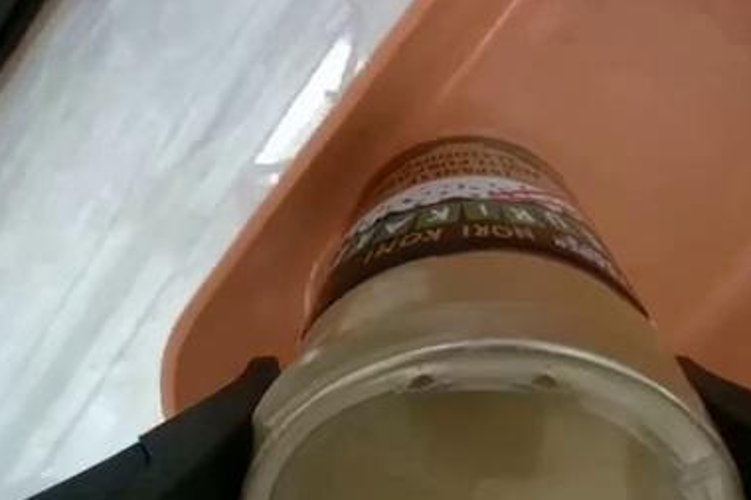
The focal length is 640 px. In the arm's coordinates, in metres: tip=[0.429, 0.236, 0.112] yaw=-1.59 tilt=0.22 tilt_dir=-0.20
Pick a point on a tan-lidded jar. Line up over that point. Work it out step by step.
Tan-lidded jar: pixel (495, 483)
Spot straight below the gripper: (470, 392)
Offset right in the image ≈ -0.002 m
Offset up in the image ≈ 0.001 m
Image right, in the arm's axes = (cos(yaw), sin(yaw)) = (cos(-1.59), sin(-1.59)) = (-0.019, -1.000)
Image up, in the arm's axes = (-sin(yaw), cos(yaw)) = (1.000, -0.019)
Move = offset right * image right + offset up * image up = -0.002 * (-0.019, -1.000) + 0.001 * (1.000, -0.019) = (0.001, 0.002) m
Target = tip + move = (0.429, 0.236) + (0.001, 0.002) = (0.430, 0.238) m
Distance to move = sqrt(0.001^2 + 0.002^2) = 0.002 m
Lined up already (within 0.02 m)? 0.002 < 0.02, so yes
